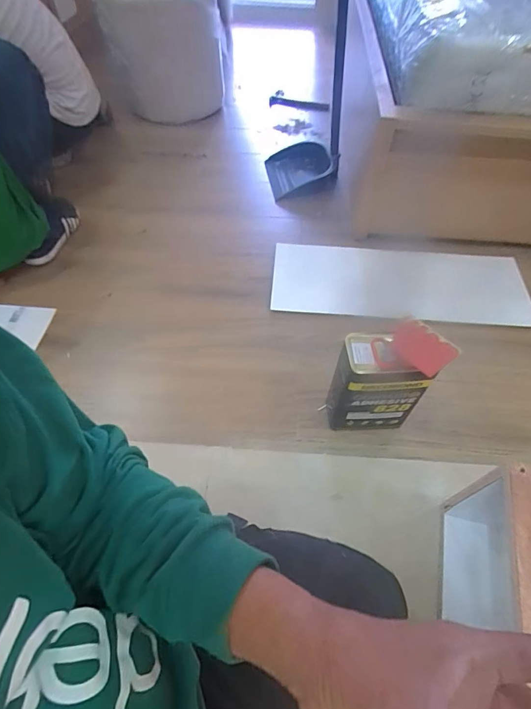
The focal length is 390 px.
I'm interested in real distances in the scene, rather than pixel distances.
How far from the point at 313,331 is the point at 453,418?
1.278ft

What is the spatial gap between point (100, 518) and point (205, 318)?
0.77 m

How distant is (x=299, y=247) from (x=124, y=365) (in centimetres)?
60.0

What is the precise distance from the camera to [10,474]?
209mm

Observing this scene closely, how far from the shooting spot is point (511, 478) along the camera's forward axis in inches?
21.34

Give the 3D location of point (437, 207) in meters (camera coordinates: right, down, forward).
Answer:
(0.545, -0.467, 1.185)

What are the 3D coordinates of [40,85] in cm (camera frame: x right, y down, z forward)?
(-60.4, -72.2, 102.5)

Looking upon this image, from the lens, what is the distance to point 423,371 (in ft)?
2.16

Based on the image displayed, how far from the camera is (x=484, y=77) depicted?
2.735ft

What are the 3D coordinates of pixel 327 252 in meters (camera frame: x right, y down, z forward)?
(0.186, -0.306, 1.134)

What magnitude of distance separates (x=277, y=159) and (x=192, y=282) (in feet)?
2.15

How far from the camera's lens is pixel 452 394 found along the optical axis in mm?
910

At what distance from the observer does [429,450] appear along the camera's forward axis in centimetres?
82.9

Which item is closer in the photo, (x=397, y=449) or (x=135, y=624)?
(x=135, y=624)

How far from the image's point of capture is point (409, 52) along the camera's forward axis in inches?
36.12

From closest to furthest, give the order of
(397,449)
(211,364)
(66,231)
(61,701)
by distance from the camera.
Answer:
(61,701), (397,449), (211,364), (66,231)

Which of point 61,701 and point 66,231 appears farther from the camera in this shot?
point 66,231

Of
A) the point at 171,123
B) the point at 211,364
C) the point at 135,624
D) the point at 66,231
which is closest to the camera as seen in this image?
the point at 135,624

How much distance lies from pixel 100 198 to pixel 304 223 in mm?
666

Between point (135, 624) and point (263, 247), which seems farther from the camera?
point (263, 247)

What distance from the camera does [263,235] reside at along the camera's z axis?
122.5 centimetres

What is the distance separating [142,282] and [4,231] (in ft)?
1.10

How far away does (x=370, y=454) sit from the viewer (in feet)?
2.70
